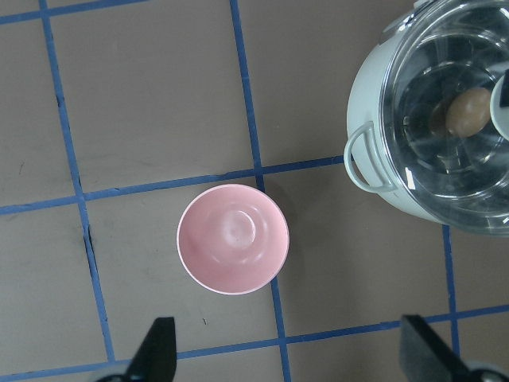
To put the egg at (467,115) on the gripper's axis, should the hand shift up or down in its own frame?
up
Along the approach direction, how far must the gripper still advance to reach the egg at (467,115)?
0.258 meters
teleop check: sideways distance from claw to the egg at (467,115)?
right: 0.220 meters
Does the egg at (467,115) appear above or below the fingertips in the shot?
above
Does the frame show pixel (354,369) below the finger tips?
yes
